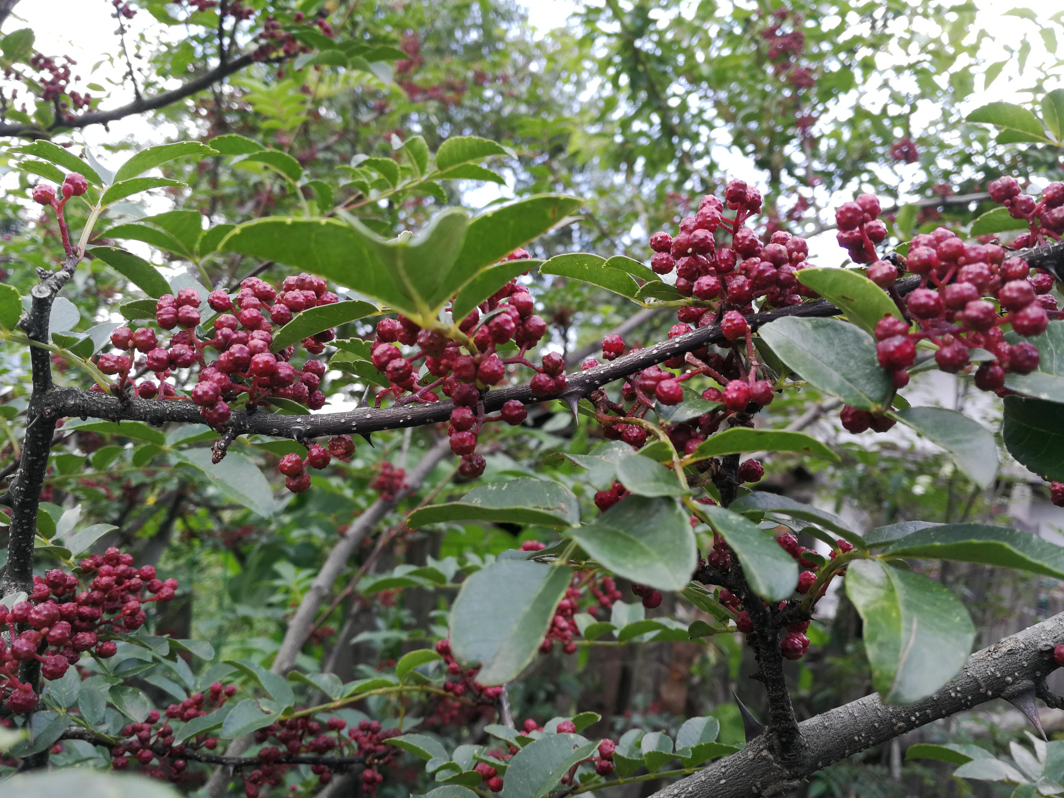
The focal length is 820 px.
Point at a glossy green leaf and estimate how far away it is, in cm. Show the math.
Pixel: (506, 504)
Opposite edges: (411, 513), (575, 500)
Span in the image = √((575 − 411)² + (513 − 500)²) = 165 px
Real span ≈ 3.1 cm
Depth = focal length × real span / span in the image = 820 × 3.1 / 165 = 15.4 cm
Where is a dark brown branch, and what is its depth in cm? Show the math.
Pixel: (418, 412)
Opposite edges: (54, 412), (916, 284)
Span in the image = √((916 − 54)² + (412 − 284)²) = 871 px
Real span ≈ 19.2 cm
Depth = focal length × real span / span in the image = 820 × 19.2 / 871 = 18.1 cm
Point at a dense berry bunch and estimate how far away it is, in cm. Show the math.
Pixel: (468, 365)
Opposite edges: (377, 397), (545, 333)
Span in the image = √((545 − 377)² + (397 − 333)²) = 180 px
Real span ≈ 3.8 cm
Depth = focal length × real span / span in the image = 820 × 3.8 / 180 = 17.3 cm
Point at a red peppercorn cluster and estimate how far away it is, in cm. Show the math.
Pixel: (229, 344)
Opposite edges: (99, 365), (333, 333)
Span in the image = √((333 − 99)² + (365 − 333)²) = 236 px
Real span ≈ 5.6 cm
Depth = focal length × real span / span in the image = 820 × 5.6 / 236 = 19.5 cm
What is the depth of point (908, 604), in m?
0.137
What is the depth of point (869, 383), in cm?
15.0
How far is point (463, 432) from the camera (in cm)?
17.2
